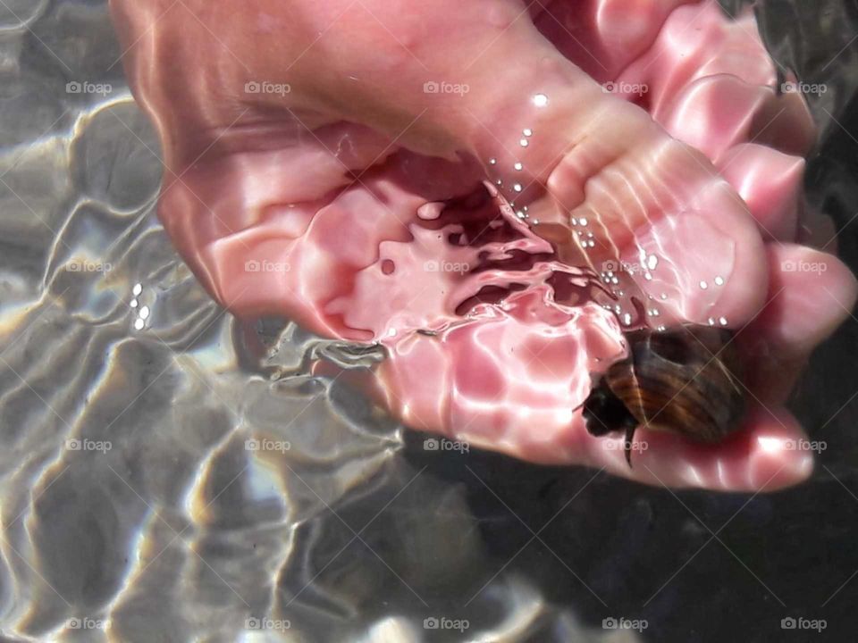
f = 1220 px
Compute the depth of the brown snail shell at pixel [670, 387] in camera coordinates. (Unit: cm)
19.6 cm.
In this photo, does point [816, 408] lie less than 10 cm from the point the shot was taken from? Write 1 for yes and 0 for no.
0
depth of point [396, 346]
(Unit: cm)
23.2 cm.
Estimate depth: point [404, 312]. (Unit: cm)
23.2 cm.
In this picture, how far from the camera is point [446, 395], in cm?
22.8 cm.
